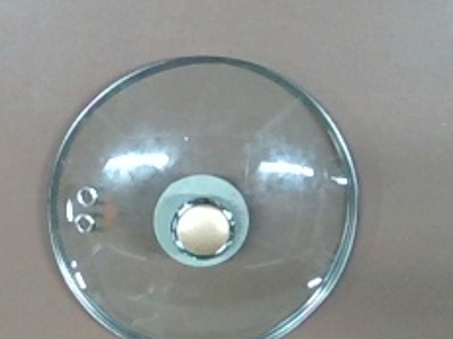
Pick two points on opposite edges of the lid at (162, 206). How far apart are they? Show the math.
Physical size ≈ 24.0 cm
Opposite edges: (50, 206), (355, 206)
Apparent size = 355 − 50 = 305 px
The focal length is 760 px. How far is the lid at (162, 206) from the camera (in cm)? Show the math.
Distance from the camera = focal length × physical size / apparent size = 760 × 24.0 / 305 = 59.8 cm
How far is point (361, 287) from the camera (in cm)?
61.1
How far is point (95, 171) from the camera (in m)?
0.597
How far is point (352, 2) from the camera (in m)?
0.565
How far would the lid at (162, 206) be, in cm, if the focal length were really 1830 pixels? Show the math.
Distance from the camera = focal length × physical size / apparent size = 1830 × 24.0 / 305 = 144.0 cm
